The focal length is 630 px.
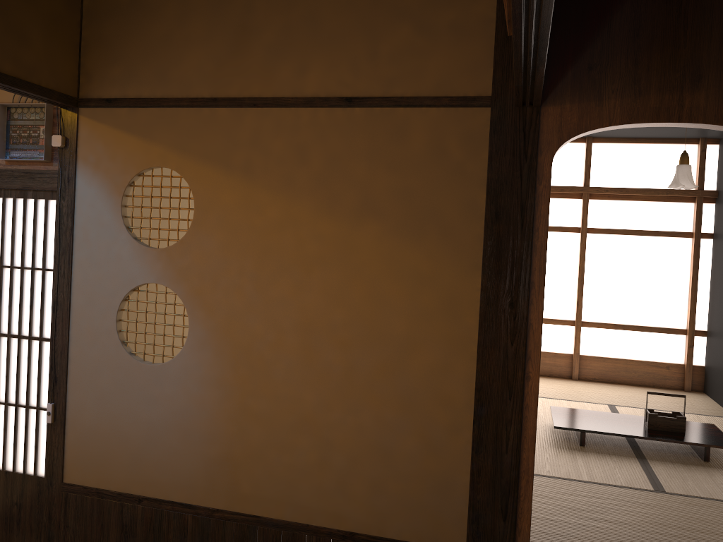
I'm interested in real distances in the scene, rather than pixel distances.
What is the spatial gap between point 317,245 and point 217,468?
4.04 feet

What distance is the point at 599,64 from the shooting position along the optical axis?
2673 mm

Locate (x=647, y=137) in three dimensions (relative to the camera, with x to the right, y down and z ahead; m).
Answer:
(2.98, -1.20, 6.52)

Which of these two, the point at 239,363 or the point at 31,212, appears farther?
the point at 31,212

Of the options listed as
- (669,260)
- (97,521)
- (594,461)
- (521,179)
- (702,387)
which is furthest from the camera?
(669,260)

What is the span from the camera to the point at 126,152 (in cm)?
324

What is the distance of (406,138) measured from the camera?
9.45 feet

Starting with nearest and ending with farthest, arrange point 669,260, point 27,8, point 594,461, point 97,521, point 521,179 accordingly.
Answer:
point 521,179 → point 27,8 → point 97,521 → point 594,461 → point 669,260

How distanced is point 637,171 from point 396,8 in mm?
8937

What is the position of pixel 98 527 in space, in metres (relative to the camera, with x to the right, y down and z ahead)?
(-1.38, 1.45, 3.29)

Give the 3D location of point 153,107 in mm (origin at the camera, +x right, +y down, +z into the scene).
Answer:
(-1061, -742, 3195)

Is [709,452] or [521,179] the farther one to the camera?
[709,452]

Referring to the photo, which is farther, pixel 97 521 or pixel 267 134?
pixel 97 521

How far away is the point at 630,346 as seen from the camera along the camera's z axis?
10461 mm

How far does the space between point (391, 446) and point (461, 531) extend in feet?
1.59

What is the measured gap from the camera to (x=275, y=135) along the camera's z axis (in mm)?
3040

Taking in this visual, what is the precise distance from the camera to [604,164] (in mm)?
10707

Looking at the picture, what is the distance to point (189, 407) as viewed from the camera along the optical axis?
10.4 feet

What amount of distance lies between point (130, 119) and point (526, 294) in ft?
7.09

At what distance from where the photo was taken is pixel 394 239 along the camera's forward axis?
9.51ft

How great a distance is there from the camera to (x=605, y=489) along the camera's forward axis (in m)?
3.66

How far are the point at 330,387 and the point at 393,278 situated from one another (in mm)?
609

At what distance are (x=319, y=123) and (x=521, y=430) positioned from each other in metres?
1.68
